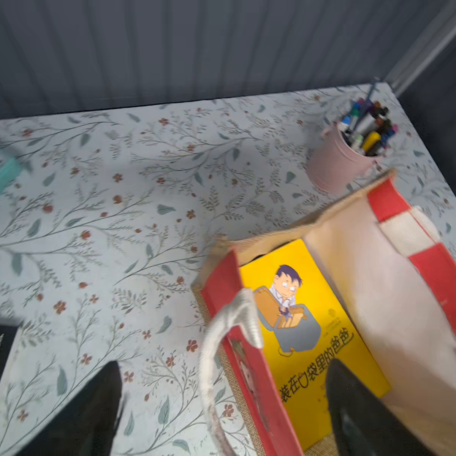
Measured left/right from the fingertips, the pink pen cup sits 21 centimeters to the right.
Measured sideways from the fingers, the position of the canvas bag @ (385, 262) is 18 centimeters to the right.
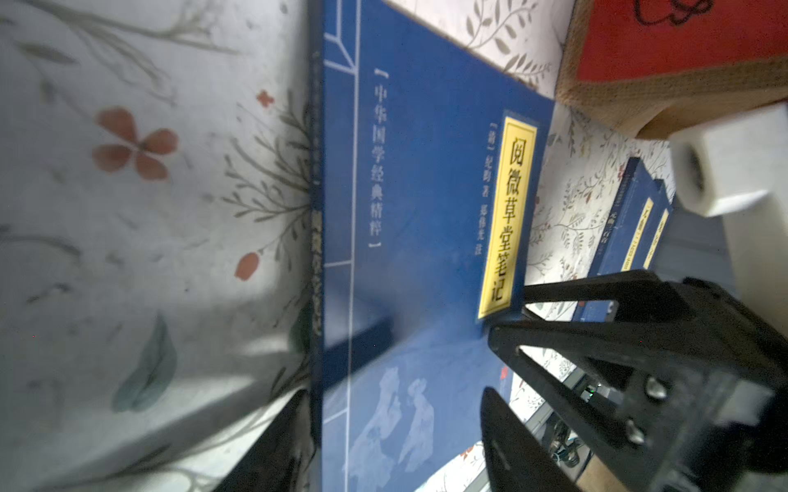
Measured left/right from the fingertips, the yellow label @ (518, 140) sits 6 centimeters to the right.
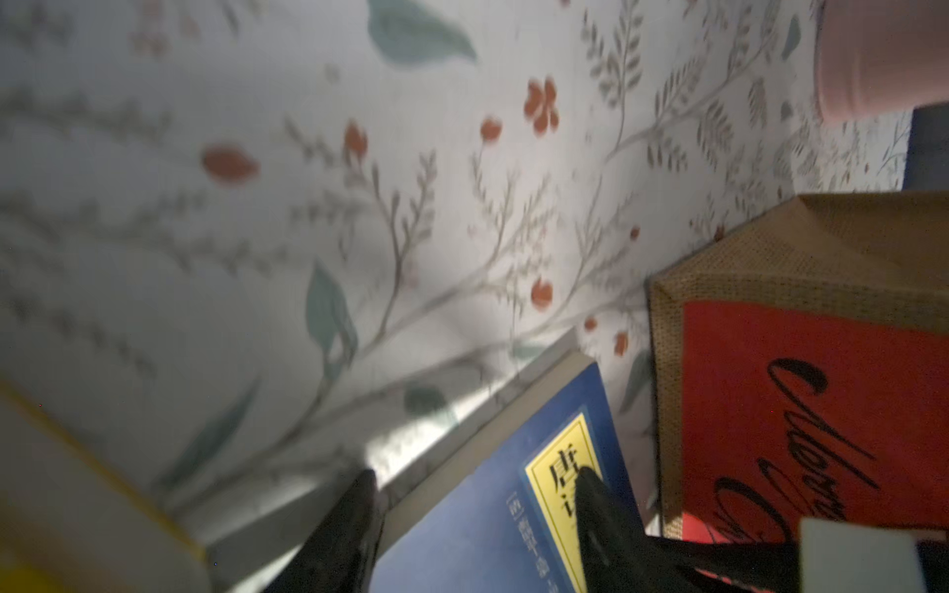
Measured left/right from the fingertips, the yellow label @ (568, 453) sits 4 centimeters to the right.
